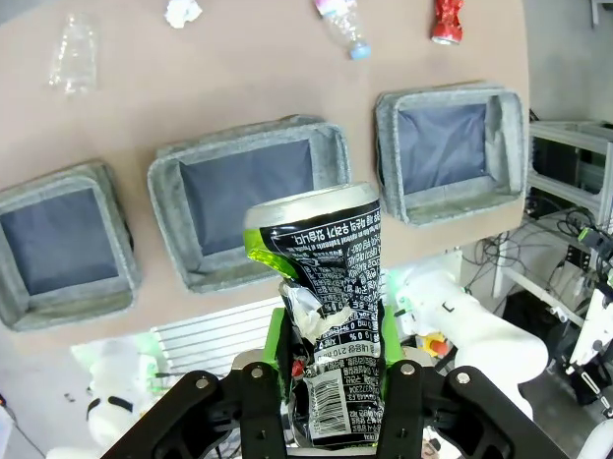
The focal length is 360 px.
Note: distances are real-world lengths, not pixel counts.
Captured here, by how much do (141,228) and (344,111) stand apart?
0.385 meters

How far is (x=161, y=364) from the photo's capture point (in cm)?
78.6

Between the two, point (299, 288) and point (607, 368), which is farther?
point (607, 368)

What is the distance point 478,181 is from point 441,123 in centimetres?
16.0

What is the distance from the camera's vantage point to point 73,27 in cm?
39.4

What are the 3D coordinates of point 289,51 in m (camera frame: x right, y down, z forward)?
(-0.026, -0.275, 0.506)

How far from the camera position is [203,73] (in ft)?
1.588

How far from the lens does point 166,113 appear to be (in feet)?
1.612

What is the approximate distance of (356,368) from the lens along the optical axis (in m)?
0.118

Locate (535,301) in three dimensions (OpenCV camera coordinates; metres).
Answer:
(1.583, 0.491, 2.084)

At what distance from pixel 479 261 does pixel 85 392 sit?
244.1 centimetres

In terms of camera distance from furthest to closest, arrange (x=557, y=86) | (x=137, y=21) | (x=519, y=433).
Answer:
(x=557, y=86) → (x=137, y=21) → (x=519, y=433)

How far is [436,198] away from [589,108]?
2225 mm

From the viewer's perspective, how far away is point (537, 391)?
2603mm

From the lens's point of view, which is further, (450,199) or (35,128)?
(450,199)

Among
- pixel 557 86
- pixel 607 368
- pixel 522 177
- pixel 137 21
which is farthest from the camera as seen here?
pixel 607 368

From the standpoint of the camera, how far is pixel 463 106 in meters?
0.611

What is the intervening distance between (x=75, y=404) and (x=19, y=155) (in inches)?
72.70

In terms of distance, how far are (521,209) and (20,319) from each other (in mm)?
1094

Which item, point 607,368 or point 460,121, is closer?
point 460,121

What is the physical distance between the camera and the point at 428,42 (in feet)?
1.824

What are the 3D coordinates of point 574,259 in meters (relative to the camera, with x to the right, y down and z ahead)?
(1.306, 0.143, 1.396)

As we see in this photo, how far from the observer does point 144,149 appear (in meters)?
0.501
